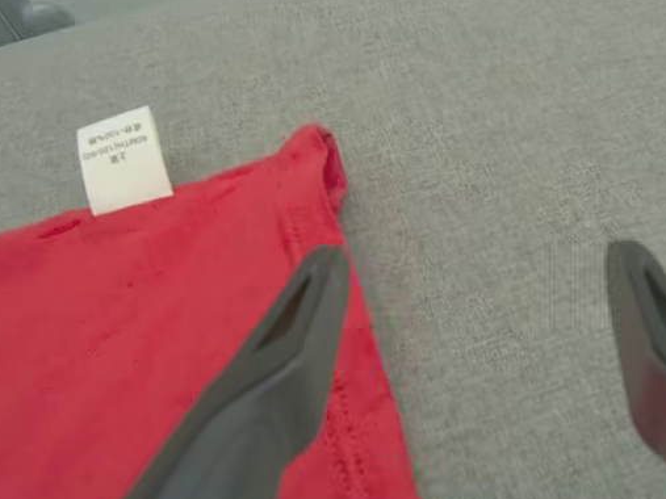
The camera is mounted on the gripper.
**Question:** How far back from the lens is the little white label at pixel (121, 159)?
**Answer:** ~23.0 centimeters

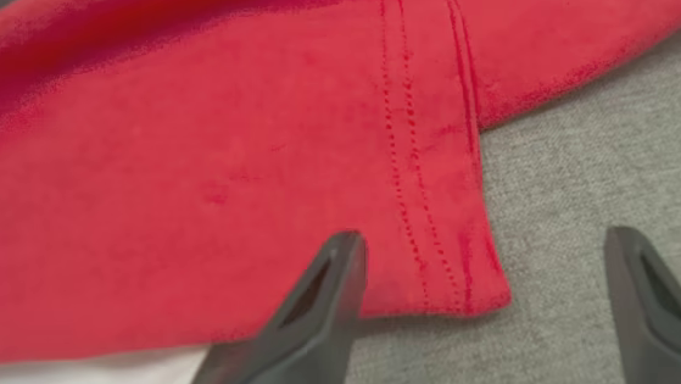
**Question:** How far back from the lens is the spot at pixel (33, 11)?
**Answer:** ~16.3 centimeters

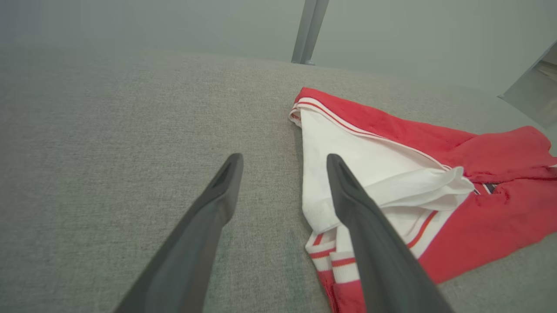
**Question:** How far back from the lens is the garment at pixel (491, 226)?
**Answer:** ~18.2 centimeters

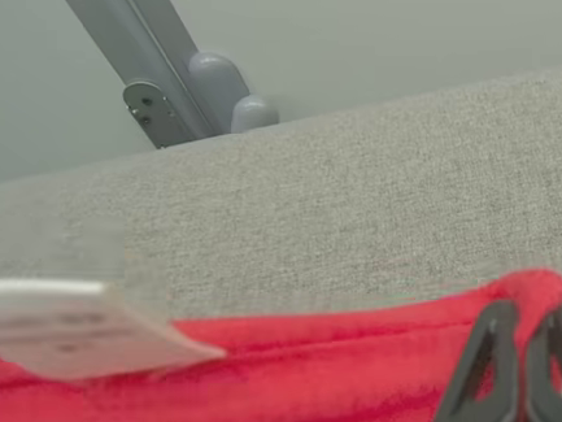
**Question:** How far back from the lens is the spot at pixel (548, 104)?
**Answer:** ~26.9 centimeters

